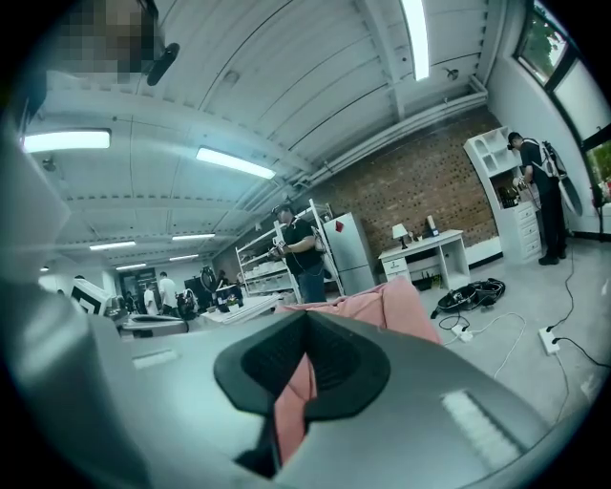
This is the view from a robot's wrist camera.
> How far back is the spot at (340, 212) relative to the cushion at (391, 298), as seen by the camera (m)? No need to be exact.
2.4
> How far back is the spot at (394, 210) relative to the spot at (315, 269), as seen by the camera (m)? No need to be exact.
0.7
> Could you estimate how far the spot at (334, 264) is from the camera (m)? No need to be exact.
2.4
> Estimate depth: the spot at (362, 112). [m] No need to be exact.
1.8
